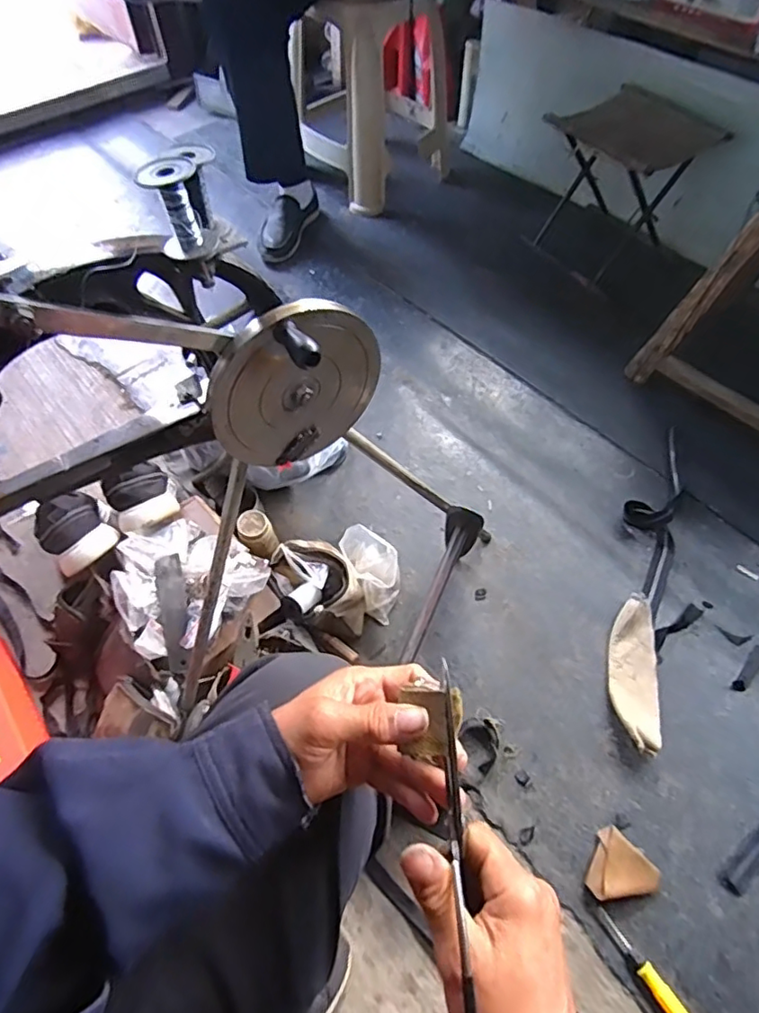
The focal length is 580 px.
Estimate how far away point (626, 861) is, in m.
0.67
